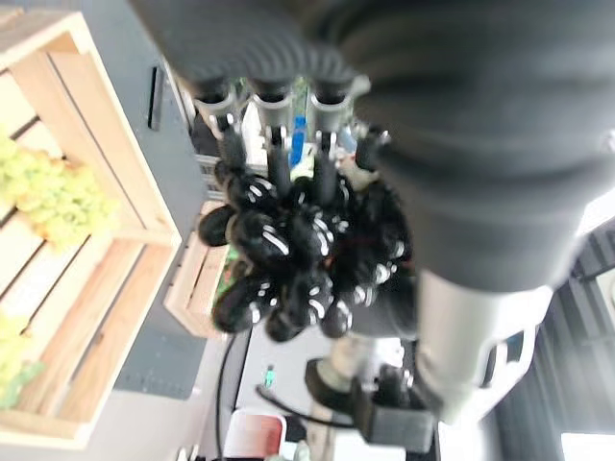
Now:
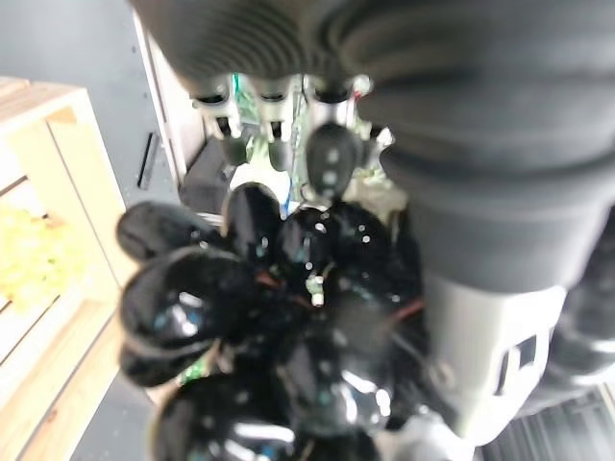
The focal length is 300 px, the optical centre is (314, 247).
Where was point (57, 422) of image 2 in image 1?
[104, 343]
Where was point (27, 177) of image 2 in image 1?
[39, 117]
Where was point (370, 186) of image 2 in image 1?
hidden
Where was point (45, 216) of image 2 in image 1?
[64, 157]
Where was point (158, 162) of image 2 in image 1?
[165, 101]
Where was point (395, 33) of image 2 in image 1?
on the gripper
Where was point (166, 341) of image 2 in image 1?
moved
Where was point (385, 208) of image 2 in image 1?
hidden
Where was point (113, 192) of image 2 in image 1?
[124, 130]
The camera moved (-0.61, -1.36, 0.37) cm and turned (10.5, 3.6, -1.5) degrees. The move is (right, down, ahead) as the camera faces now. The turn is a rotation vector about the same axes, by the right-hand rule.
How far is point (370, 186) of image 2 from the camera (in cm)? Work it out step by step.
Same point in image 1: hidden, so can't triangulate
Estimated depth: about 13.6 cm
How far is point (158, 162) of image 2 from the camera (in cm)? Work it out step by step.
Same point in image 1: (165, 101)
Lens distortion: small
Without the rotation = (165, 101) rotated by (-10.5, -3.6, 1.5) degrees = (155, 157)
Shift in y = 157 - 162 = -5 px, too small to triangulate
Estimated depth: about 74.8 cm
